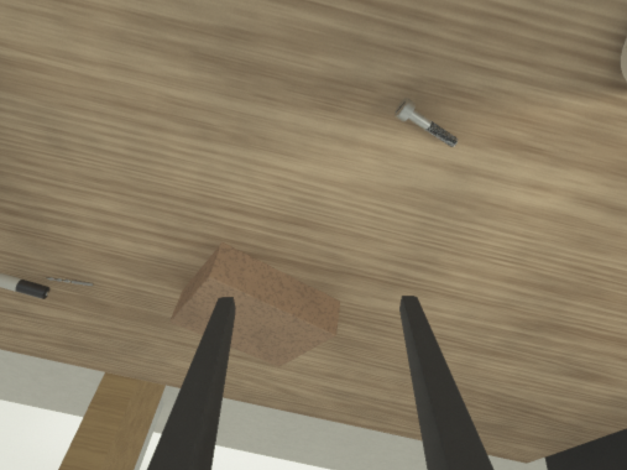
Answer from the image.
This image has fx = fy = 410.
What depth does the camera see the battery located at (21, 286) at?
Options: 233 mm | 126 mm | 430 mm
430 mm
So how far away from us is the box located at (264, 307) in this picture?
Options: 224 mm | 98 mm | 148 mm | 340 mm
340 mm
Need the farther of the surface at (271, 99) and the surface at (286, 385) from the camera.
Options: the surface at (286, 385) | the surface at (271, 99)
the surface at (286, 385)
